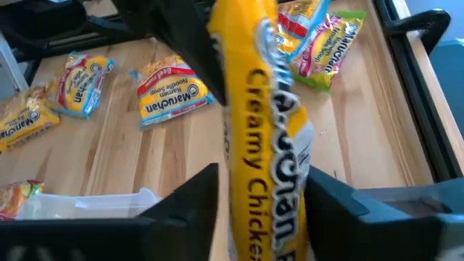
> The yellow beef-flavour packet at x=75, y=87 width in centimetres? No need to be exact. Answer in a sentence.
The yellow beef-flavour packet at x=75, y=87 has a width of 9 cm.
> How far from the camera would you say the yellow Creamy Chicken noodle packet at x=27, y=118 is in centimetres? No need to be exact. Answer in a sentence.
From the look of it, the yellow Creamy Chicken noodle packet at x=27, y=118 is 44 cm from the camera.
> From where this photo was taken, how far away is the yellow beef-flavour packet at x=75, y=87 in centimetres? No need to be exact. Answer in a sentence.
The yellow beef-flavour packet at x=75, y=87 lies at roughly 44 cm from the camera.
